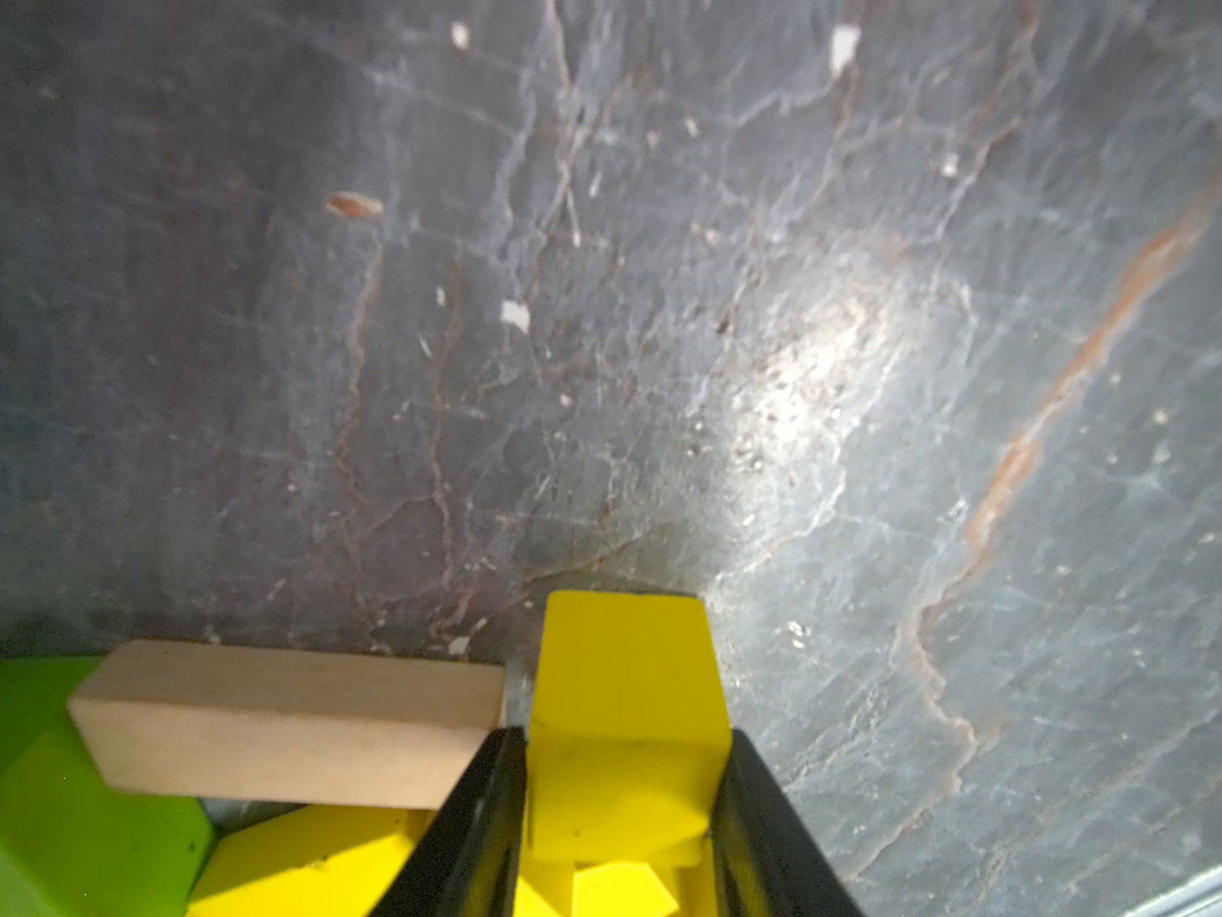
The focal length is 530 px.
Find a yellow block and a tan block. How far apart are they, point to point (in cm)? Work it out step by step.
Yellow block: at (629, 744), depth ≈ 7.7 cm
Tan block: at (196, 718), depth ≈ 9.1 cm
Gap across the image ≈ 7.4 cm
Depth gap = 9.1 - 7.7 = 1.4 cm
Straight-line distance = √(gap across the image² + depth gap²) = √(7.4² + 1.4²) = 7.5 cm
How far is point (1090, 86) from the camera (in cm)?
6.6
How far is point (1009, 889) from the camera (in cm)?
14.9
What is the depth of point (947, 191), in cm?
7.1
